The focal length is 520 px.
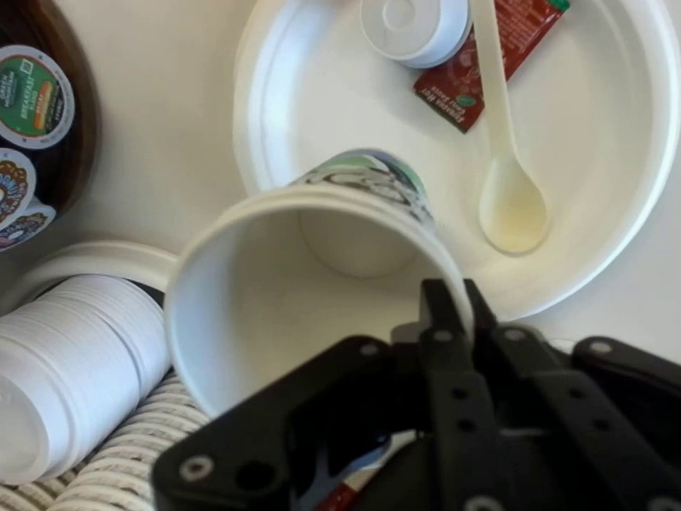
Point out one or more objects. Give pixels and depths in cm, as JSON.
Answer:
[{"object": "spoon", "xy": [508, 206], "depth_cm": 28.3}, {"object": "red packet", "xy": [455, 92], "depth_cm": 27.0}, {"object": "small white cup", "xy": [416, 33], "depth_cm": 22.3}]

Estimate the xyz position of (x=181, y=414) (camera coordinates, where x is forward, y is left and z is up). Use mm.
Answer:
(319, 97, -97)

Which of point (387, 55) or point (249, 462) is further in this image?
point (387, 55)

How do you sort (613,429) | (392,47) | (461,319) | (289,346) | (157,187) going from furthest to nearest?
(157,187) → (392,47) → (289,346) → (461,319) → (613,429)

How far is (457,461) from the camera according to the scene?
3.03 inches

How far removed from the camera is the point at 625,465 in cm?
7.6

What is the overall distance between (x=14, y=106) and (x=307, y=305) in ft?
0.603

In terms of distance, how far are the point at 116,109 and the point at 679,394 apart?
1.056 ft

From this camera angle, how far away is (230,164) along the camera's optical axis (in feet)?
1.050

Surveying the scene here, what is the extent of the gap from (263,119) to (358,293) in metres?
0.124

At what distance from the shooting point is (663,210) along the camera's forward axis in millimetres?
276

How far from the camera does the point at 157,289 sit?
33.3 centimetres

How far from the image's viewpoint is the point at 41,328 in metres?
0.285

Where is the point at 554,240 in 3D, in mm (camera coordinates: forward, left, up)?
(284, -118, 8)

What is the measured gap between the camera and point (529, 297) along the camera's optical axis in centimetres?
28.9

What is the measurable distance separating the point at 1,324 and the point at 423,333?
254mm

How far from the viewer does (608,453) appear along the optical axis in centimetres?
7.9

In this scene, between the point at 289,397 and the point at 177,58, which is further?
the point at 177,58
